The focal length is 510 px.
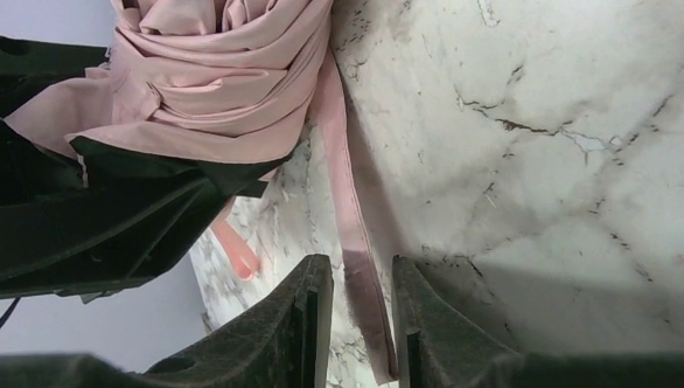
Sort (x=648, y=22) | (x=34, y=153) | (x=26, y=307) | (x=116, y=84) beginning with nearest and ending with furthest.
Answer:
(x=648, y=22)
(x=116, y=84)
(x=34, y=153)
(x=26, y=307)

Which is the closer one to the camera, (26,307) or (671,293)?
(671,293)

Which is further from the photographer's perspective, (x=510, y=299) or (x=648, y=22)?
(x=510, y=299)

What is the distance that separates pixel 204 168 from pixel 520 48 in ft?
0.401

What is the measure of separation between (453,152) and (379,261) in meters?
0.060

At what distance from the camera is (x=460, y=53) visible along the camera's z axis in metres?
0.104

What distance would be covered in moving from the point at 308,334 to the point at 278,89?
7.1 centimetres

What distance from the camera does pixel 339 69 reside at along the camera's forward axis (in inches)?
6.14

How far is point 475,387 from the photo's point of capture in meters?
0.040

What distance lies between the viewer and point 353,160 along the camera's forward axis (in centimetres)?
16.3

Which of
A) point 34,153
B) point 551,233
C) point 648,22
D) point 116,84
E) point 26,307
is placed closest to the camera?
point 648,22

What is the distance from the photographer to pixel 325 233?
203 millimetres

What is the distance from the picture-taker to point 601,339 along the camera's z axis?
0.089 m

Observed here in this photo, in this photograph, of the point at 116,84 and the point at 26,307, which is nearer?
the point at 116,84

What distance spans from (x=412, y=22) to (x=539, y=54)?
0.039 metres

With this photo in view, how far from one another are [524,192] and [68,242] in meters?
0.136

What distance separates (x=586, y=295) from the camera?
9.0cm

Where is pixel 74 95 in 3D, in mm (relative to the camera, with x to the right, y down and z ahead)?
(-86, -32, 169)

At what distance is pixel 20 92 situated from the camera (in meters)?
0.181

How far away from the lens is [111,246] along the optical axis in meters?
0.199

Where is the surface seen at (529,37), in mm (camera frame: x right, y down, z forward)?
(33, -27, 87)

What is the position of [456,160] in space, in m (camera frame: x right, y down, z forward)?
(0.026, -0.008, 0.114)

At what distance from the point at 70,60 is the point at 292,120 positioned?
0.087m
